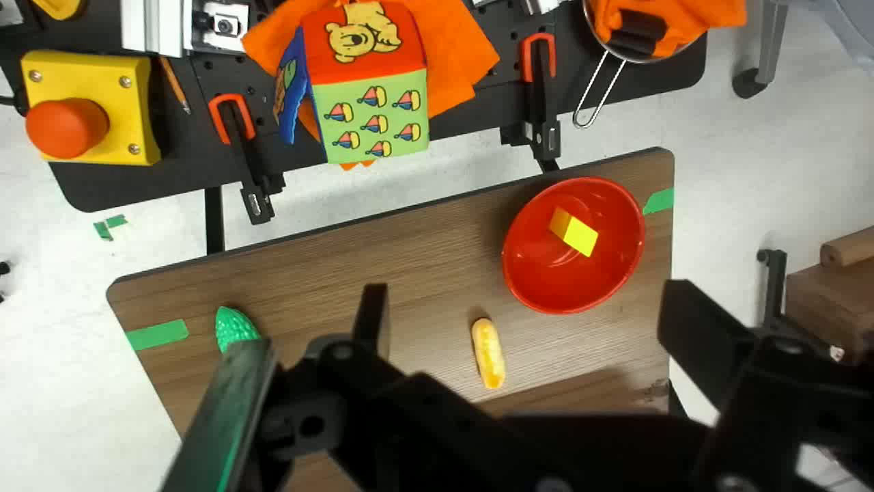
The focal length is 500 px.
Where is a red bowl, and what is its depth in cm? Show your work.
Position in the image: (570, 283)
Edge pixels: (573, 178), (573, 313)
Size in the image = 313 - 178 = 135 px
True size ≈ 15.8 cm
Distance = focal length * true size / size in the image = 500 * 15.8 / 135 = 58.5 cm
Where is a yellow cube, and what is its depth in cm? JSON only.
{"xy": [573, 233], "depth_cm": 55.8}
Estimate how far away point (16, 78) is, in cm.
41.2
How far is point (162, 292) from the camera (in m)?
0.521
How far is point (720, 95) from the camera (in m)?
1.339
